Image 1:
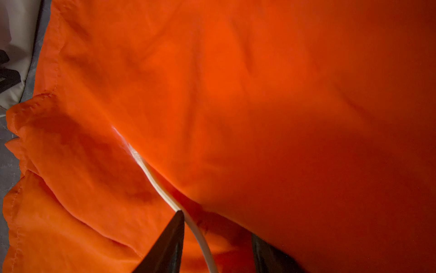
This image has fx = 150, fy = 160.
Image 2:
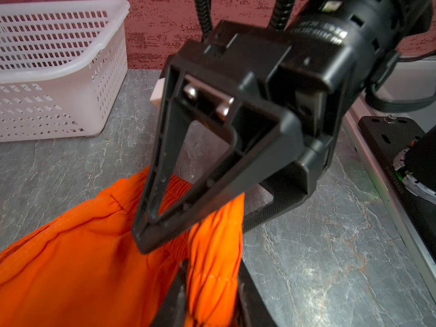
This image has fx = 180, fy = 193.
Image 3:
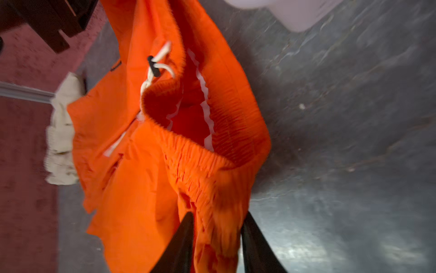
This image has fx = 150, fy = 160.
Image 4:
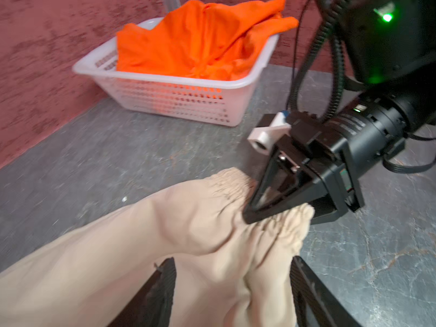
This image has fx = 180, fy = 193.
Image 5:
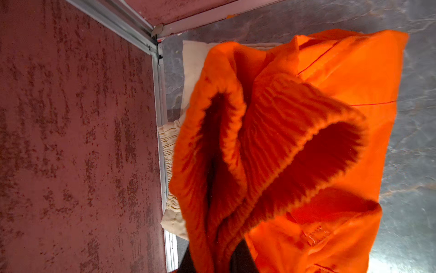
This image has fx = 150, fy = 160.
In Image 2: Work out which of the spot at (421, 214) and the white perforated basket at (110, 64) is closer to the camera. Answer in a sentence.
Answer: Looking at the spot at (421, 214) and the white perforated basket at (110, 64), what sits nearer the lens is the spot at (421, 214).
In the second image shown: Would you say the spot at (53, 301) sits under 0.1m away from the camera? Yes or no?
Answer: No
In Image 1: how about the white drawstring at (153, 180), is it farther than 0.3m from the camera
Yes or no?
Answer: No
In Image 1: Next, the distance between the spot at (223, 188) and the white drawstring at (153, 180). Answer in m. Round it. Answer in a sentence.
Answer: The spot at (223, 188) and the white drawstring at (153, 180) are 0.06m apart.
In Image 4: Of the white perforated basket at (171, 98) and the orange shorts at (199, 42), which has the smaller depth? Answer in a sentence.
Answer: Of the white perforated basket at (171, 98) and the orange shorts at (199, 42), the one in front from the camera's view is the white perforated basket.
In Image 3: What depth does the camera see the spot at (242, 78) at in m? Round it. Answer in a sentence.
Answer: The estimated depth of the spot at (242, 78) from the camera is 0.17m.
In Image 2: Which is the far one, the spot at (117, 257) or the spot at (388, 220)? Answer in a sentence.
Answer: Of the spot at (117, 257) and the spot at (388, 220), the more distant from the viewpoint is the spot at (388, 220).
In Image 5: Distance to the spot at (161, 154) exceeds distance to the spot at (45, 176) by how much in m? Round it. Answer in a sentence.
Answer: Along the optical axis, the spot at (161, 154) is offset behind the spot at (45, 176) by 0.18m.
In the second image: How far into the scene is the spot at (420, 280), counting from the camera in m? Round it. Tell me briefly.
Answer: From the lens, the spot at (420, 280) is about 0.16m away.
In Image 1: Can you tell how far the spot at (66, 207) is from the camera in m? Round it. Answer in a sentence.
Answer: The z-distance from the camera to the spot at (66, 207) is 0.13m.
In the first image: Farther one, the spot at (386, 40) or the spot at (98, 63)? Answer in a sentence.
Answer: Comparing how far the spot at (386, 40) and the spot at (98, 63) are from the camera, the farther is the spot at (98, 63).
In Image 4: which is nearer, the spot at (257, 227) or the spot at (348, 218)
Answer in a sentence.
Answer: Comparing the spot at (257, 227) with the spot at (348, 218), the nearer to the camera is the spot at (257, 227).
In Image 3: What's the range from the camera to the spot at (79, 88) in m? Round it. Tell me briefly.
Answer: The spot at (79, 88) sits 0.47m from the camera.
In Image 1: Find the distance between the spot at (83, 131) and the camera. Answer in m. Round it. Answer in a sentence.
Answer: Judging by eye, the spot at (83, 131) is 0.14m from the camera.
